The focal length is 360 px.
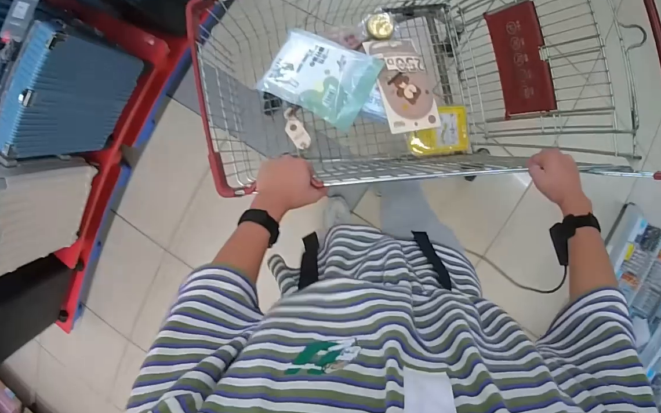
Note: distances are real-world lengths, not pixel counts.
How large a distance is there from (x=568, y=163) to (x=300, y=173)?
45.9 cm

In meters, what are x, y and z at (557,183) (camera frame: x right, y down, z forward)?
(0.366, -0.044, 0.493)

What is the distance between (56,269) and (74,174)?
664 millimetres

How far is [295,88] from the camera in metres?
0.84

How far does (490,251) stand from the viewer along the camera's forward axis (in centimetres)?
145.7

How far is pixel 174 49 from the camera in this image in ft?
3.76

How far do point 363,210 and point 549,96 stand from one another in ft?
2.97

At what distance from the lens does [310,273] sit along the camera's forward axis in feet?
1.93

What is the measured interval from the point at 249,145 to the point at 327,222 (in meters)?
0.55

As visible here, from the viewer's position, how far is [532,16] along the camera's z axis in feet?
2.03

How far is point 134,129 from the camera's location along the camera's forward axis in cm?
122.9

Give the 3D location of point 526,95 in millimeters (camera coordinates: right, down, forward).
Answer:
(453, -265, 711)

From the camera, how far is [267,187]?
1.805ft

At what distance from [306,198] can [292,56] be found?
1.476 feet

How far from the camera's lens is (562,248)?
45.9cm

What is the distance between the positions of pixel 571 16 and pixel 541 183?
1.287ft

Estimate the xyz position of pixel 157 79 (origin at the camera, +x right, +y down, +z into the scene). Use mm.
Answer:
(-646, -482, 1160)

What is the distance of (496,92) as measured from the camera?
800 mm
